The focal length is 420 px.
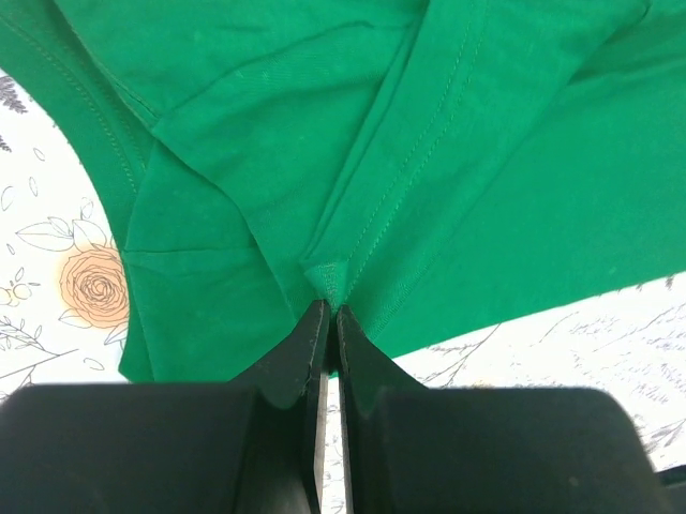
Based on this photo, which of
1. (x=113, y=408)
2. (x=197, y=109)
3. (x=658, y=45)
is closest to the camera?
(x=113, y=408)

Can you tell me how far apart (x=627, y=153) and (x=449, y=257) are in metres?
0.104

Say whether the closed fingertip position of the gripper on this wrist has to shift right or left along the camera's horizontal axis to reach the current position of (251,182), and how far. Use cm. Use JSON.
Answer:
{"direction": "left", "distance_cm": 3.6}

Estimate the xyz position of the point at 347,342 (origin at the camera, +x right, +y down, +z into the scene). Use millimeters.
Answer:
(3, 20, 105)

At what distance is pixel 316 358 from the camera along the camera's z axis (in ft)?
0.317

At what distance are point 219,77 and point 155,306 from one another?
11.0cm

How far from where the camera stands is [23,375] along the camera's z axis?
0.712ft

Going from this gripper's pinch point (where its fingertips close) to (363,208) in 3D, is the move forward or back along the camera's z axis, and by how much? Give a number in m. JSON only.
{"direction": "forward", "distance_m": 0.040}

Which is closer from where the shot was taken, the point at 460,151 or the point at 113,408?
the point at 113,408

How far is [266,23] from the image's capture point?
0.159m

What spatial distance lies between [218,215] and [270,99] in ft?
0.190

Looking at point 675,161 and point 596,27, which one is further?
point 675,161

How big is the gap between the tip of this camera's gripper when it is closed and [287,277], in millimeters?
56

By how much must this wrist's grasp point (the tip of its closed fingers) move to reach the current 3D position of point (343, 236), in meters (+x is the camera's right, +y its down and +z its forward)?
(0.005, -0.029, 0.042)

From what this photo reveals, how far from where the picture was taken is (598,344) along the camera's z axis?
9.60 inches

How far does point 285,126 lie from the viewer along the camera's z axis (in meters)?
0.182

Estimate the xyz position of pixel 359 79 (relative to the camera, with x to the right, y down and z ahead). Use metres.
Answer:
(0.011, -0.076, 0.177)

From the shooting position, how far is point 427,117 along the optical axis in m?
0.180

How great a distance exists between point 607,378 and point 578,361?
0.081ft

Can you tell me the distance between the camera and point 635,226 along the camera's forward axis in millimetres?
221

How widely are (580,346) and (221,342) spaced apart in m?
0.203

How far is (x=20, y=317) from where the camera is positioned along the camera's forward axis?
0.209 meters

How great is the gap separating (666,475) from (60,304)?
38.4cm

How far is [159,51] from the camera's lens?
0.503 feet

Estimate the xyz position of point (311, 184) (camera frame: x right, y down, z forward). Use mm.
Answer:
(-11, -35, 193)

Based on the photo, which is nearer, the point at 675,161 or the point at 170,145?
the point at 170,145

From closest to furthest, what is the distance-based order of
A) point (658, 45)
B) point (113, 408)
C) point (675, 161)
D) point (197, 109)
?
1. point (113, 408)
2. point (197, 109)
3. point (658, 45)
4. point (675, 161)
